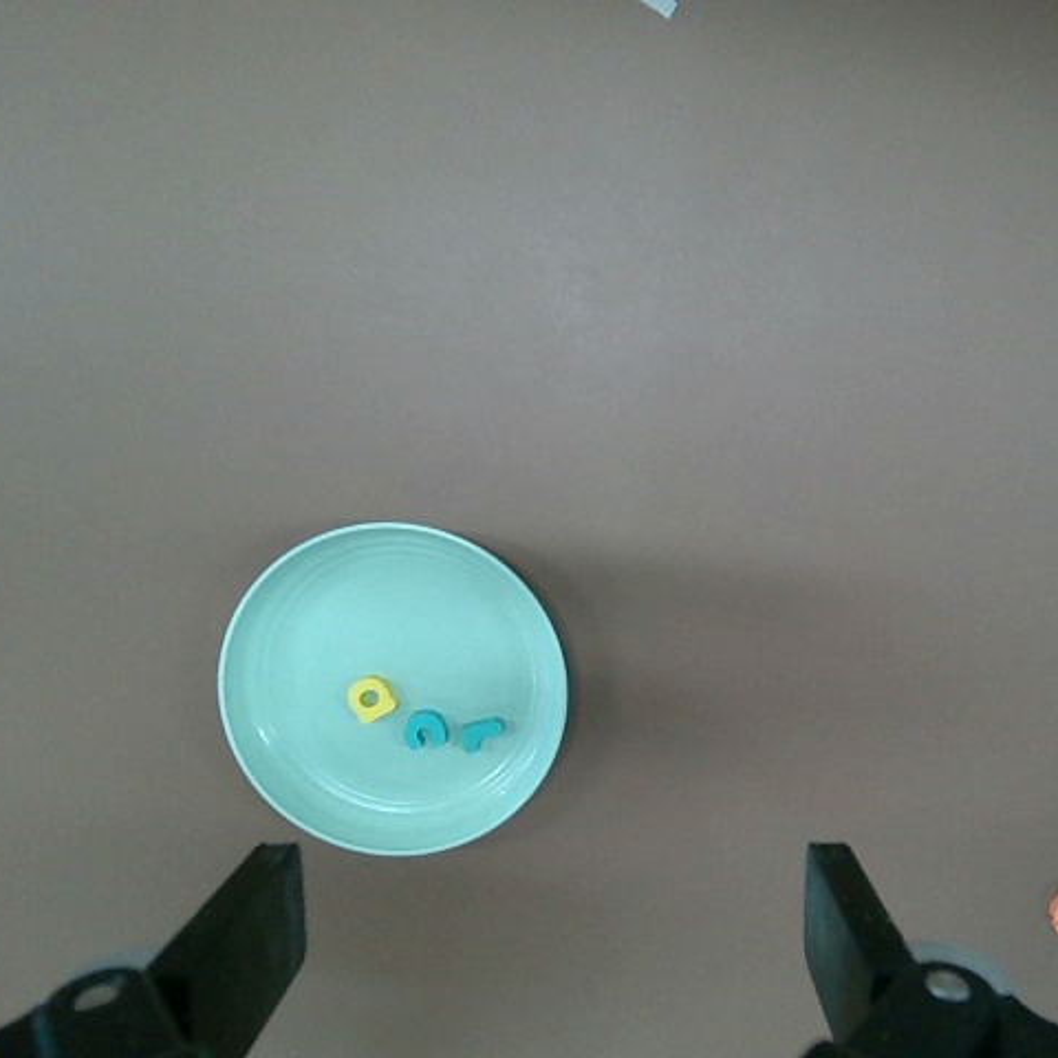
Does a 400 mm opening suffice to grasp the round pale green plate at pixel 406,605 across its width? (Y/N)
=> Y
